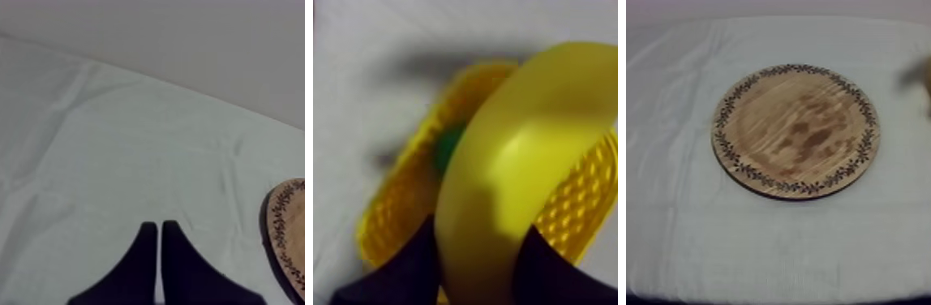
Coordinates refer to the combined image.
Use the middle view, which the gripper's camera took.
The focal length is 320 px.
**Question:** Which one's further back, the surface at (382, 31) or the surface at (616, 263)?
**Answer:** surface at (616, 263)

**Question:** What's the distance from my viewpoint to the surface at (349, 54)? I need it in centimetres. Round it. Digits only.
**Answer:** 30

**Question:** How far off is the surface at (416, 28) from the surface at (349, 54)? I need it in centimetres. Round it. Digits only.
**Answer:** 8

**Question:** How far from the surface at (382, 31) is the surface at (407, 54)? I need it in centimetres. Round it. Digits only.
**Answer:** 4

**Question:** Report the point-to-point distance between the surface at (452, 14) and the surface at (616, 263). I need it in centimetres. Round it. Digits only.
**Answer:** 37

**Question:** How much distance separates the camera from the surface at (416, 28)? I need it in centimetres. Round it. Digits only.
**Answer:** 31

